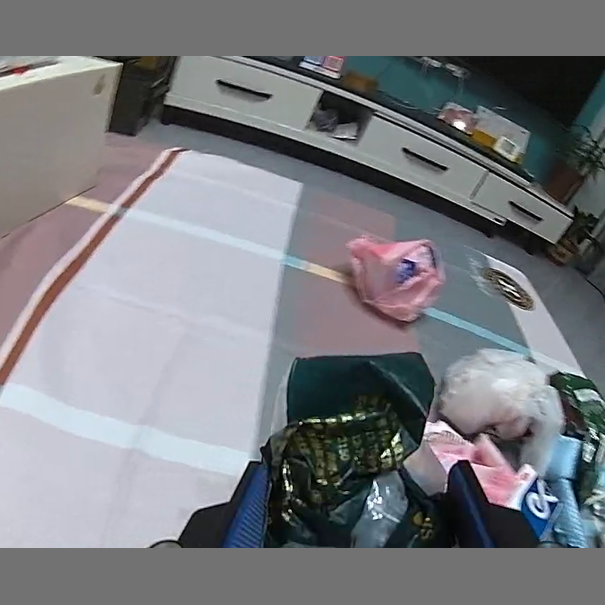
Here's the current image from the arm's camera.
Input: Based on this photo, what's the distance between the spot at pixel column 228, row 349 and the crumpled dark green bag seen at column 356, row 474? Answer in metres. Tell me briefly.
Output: Around 0.184m.
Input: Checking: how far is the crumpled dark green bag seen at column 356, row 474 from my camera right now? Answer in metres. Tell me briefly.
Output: Around 0.103m.
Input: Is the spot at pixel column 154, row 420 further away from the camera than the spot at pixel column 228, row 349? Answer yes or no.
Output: No.
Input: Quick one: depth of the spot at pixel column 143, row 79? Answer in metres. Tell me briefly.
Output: About 1.420m.
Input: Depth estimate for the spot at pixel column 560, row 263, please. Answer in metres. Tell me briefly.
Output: Somewhere near 2.286m.
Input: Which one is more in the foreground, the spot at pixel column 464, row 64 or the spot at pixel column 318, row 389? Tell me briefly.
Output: The spot at pixel column 318, row 389 is closer to the camera.
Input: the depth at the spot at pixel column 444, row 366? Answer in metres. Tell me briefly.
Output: Roughly 0.346m from the viewpoint.
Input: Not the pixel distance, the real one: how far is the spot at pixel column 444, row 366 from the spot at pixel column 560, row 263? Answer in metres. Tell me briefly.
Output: roughly 2.423m
